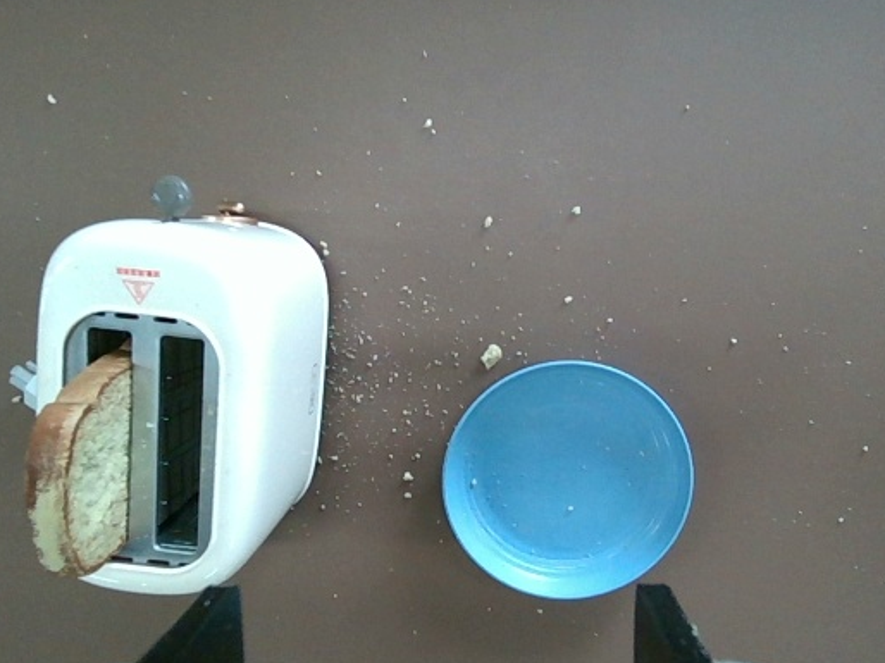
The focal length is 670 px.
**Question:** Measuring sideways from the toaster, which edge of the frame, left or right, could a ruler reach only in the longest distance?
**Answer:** Right.

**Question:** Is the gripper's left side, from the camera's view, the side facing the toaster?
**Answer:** Yes.

